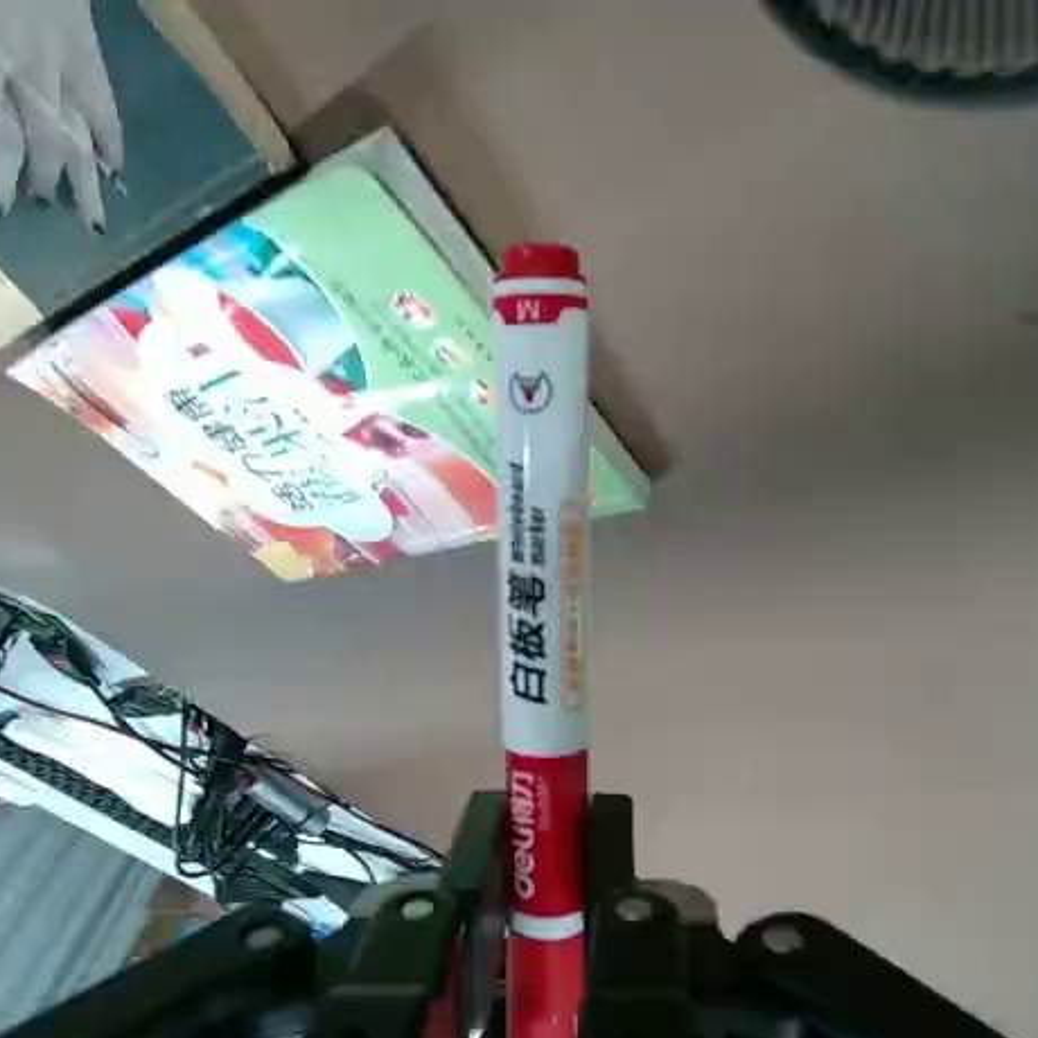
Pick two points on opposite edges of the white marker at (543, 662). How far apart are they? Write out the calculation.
True span: about 1.2 cm
Endpoints: (501, 664), (584, 662)
Span in pixels = sqrt((584 - 501)^2 + (664 - 662)^2) = 83 px
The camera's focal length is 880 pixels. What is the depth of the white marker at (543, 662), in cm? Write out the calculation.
Depth = focal length * true span / span in pixels = 880 * 1.2 / 83 = 12.7 cm
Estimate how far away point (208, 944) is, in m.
0.10
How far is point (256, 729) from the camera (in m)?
0.73
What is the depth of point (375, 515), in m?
0.42
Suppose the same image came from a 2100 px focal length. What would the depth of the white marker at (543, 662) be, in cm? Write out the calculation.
Depth = focal length * true span / span in pixels = 2100 * 1.2 / 83 = 30.4 cm
